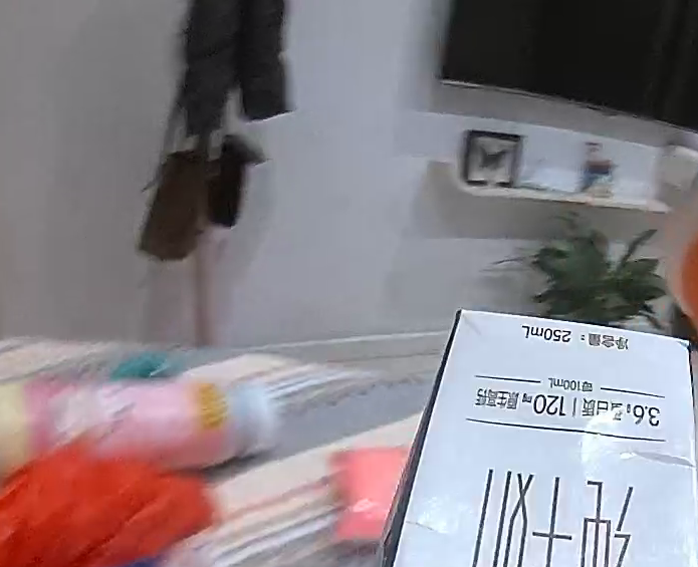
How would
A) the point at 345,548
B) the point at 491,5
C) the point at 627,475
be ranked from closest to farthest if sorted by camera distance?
the point at 627,475 → the point at 345,548 → the point at 491,5

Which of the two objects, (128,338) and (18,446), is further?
(128,338)

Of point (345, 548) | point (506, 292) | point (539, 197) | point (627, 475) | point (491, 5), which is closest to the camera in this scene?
point (627, 475)

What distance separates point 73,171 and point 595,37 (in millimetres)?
1600

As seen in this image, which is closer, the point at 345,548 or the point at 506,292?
the point at 345,548

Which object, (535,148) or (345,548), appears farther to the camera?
(535,148)

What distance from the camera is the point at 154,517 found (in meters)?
0.283

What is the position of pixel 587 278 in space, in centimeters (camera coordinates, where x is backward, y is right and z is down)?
(-182.5, 72.7, -3.0)

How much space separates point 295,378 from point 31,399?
0.752ft

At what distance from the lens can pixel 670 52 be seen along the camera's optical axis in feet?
6.089

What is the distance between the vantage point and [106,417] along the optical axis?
0.988ft

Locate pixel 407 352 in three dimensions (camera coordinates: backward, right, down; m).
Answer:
(-2.109, 0.200, 0.237)

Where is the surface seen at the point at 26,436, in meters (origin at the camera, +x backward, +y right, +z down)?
(-0.264, -0.159, 0.060)

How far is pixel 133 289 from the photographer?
5.951 feet

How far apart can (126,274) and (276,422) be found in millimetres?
1521

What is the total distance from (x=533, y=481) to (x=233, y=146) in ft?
4.854

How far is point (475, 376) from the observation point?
0.410 ft

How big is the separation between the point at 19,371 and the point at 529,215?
183.1 cm

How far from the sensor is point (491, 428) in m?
0.114

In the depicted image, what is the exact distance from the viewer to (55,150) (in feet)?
5.289

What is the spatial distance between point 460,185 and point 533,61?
45.7cm

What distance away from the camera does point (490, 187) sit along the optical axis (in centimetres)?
187.2

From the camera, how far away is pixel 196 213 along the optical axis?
1.465 m
